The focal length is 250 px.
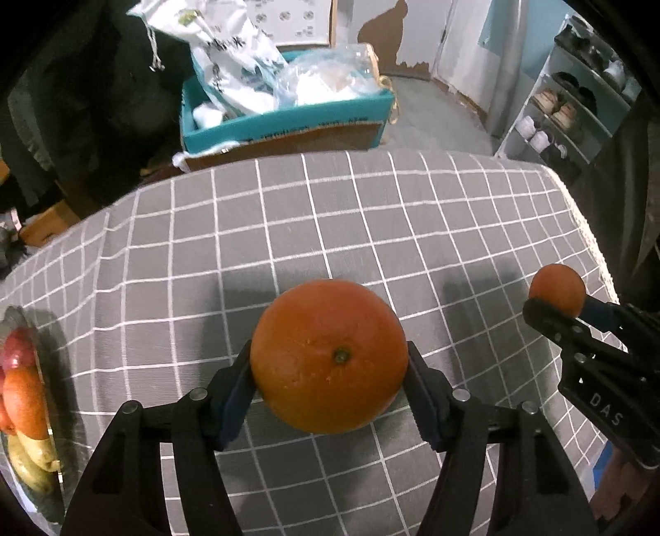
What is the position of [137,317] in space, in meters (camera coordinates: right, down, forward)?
(-0.139, 0.028, 0.144)

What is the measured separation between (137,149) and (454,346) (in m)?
0.72

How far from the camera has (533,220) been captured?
0.23m

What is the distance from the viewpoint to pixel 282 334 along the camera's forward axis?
84 millimetres

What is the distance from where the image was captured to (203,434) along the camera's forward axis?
5.5cm

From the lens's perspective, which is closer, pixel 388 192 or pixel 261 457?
pixel 261 457

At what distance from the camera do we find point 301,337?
8.1 cm

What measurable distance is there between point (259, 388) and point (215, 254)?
127 millimetres

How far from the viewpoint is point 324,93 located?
1.118 ft

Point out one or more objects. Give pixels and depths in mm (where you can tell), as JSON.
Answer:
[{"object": "grey checked tablecloth", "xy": [330, 215], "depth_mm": 205}, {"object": "teal cardboard box", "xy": [289, 124], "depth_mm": 322}, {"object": "glass bowl", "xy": [54, 445]}, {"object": "shoe rack", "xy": [573, 103]}]

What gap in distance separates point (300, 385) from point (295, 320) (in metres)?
0.02

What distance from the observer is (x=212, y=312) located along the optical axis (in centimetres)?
16.4

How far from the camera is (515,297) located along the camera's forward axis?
0.20 metres

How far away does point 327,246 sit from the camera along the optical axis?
7.78 inches

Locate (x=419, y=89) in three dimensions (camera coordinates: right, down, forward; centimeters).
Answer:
(55.3, -114.7, 114.5)

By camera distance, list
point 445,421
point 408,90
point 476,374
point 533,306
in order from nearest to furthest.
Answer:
point 445,421
point 533,306
point 476,374
point 408,90

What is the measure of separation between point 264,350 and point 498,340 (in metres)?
0.20

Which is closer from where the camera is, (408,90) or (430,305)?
(430,305)
